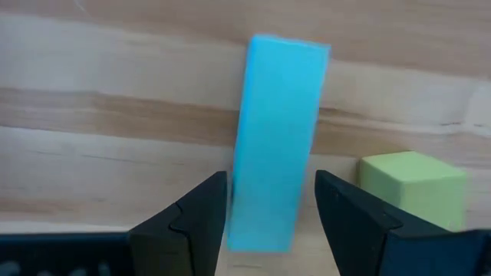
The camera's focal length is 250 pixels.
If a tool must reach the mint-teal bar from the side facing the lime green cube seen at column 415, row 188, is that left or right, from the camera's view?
Right.
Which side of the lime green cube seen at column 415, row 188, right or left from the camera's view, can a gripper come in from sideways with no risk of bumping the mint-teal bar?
Right.
